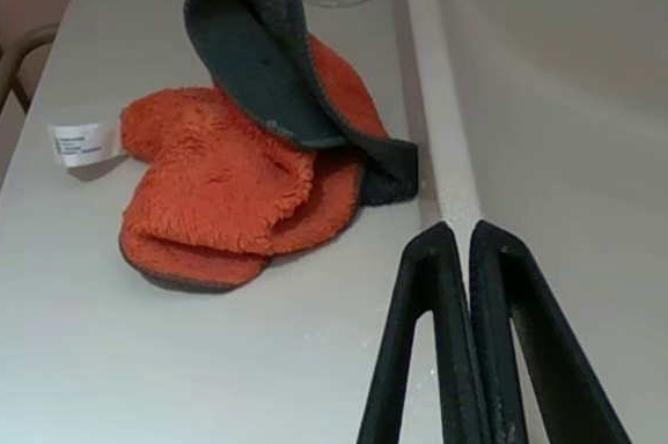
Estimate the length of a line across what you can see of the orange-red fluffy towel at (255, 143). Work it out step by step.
Physical size: about 13.4 cm
Edges: (124, 215), (363, 85)
Apparent size = sqrt((363 - 124)^2 + (215 - 85)^2) = 272 px
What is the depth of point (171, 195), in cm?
32.6
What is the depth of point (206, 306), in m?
0.334
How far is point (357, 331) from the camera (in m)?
0.320
